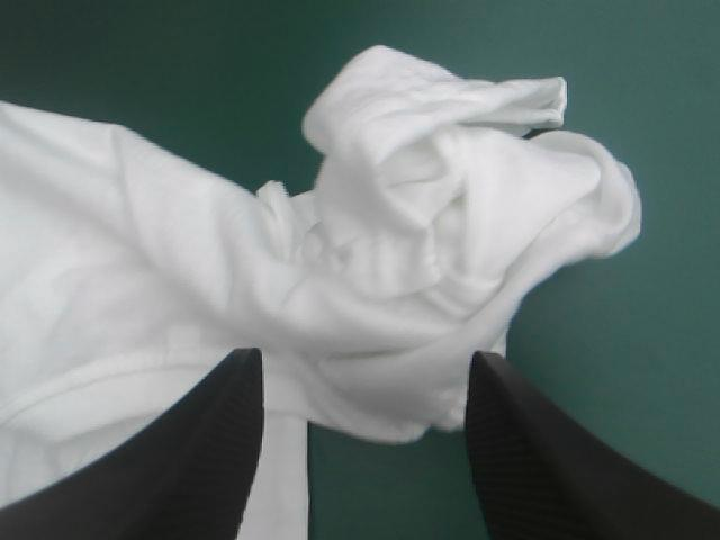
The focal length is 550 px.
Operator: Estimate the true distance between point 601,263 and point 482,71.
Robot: 90 mm
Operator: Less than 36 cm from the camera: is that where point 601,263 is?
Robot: yes
